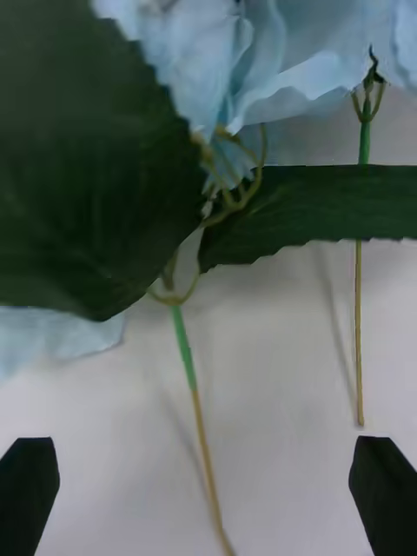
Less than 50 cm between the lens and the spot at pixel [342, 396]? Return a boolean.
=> true
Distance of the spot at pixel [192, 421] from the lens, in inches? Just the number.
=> 7.5
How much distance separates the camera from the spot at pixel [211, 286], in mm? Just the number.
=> 181
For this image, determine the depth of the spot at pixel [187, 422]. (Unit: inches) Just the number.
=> 7.5
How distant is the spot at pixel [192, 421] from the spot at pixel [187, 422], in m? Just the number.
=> 0.003
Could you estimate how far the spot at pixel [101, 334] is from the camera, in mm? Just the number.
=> 174
